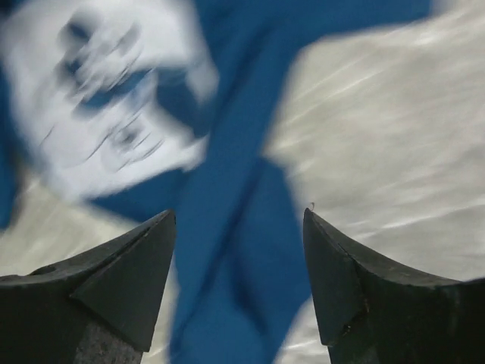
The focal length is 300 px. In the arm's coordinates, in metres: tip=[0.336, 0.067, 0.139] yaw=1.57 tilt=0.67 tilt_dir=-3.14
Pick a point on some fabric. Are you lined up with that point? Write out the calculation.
Fabric: pixel (140, 102)
Spot straight below the gripper: (245, 172)
Gap right in the image ≈ -0.094 m
Gap up in the image ≈ 0.064 m
Image right, in the arm's axes = (cos(yaw), sin(yaw)) = (cos(1.57), sin(1.57)) = (0.001, 1.000)
Image up, in the arm's axes = (-sin(yaw), cos(yaw)) = (-1.000, 0.001)
Move = gap right · image right + gap up · image up = -0.094 · (0.001, 1.000) + 0.064 · (-1.000, 0.001) = (-0.064, -0.094) m
New position = tip + move = (0.336, 0.067) + (-0.064, -0.094) = (0.272, -0.027) m
Distance to move = √((-0.064)² + (-0.094)²) = 0.114 m
Lined up (within 0.02 m)? 0.114 ≥ 0.02, so no
